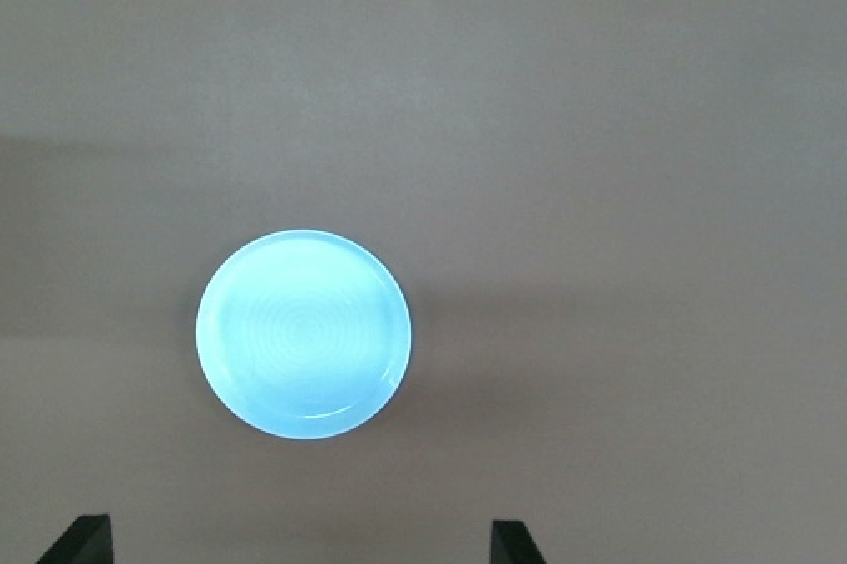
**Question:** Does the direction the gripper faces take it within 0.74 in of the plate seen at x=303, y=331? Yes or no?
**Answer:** No

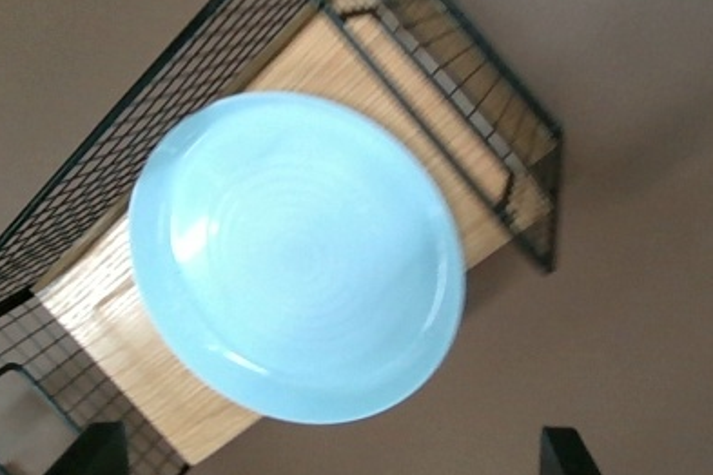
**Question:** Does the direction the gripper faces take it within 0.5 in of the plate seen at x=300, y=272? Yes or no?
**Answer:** No

